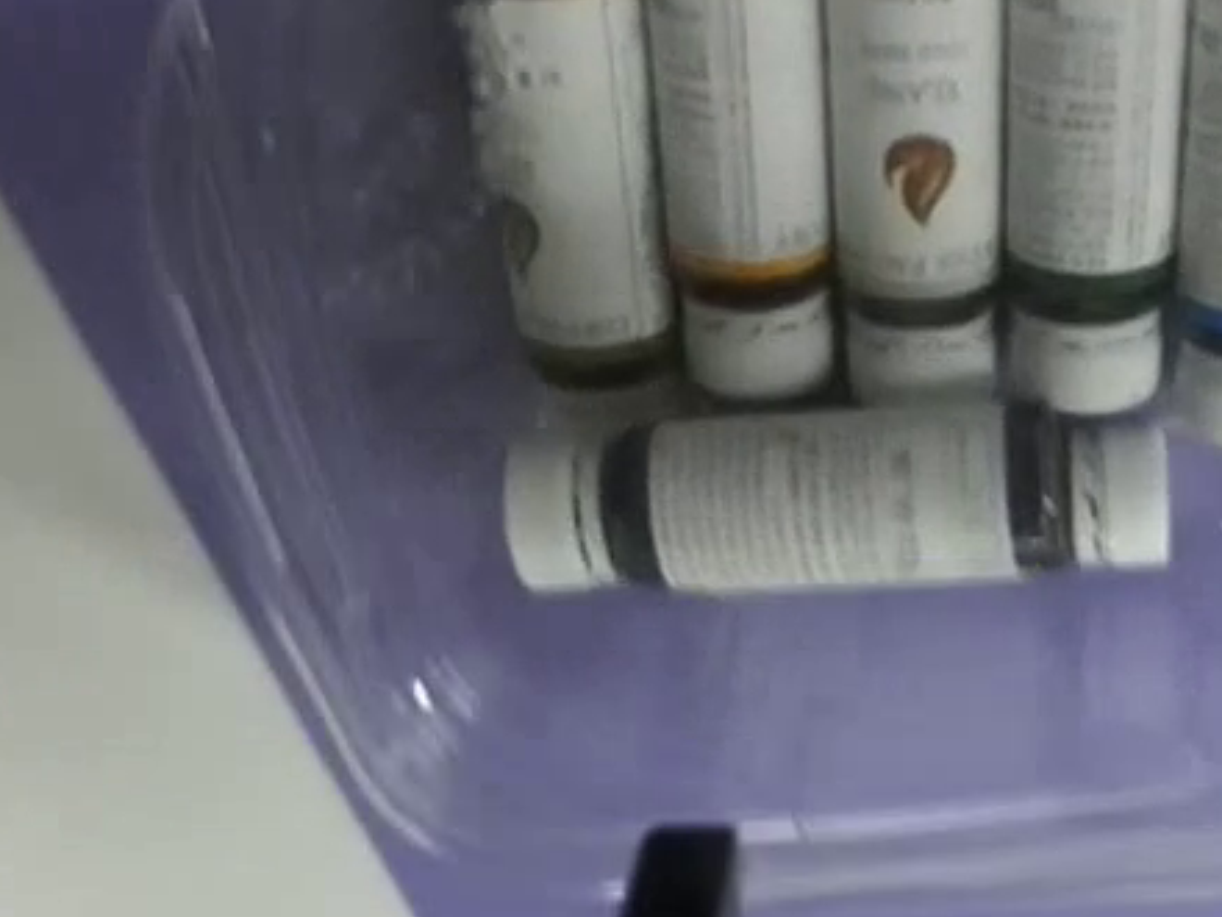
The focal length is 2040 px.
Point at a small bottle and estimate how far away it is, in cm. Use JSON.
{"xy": [859, 496], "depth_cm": 28.9}
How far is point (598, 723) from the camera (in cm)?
36.3
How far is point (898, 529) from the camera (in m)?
0.289
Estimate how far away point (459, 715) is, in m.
0.364
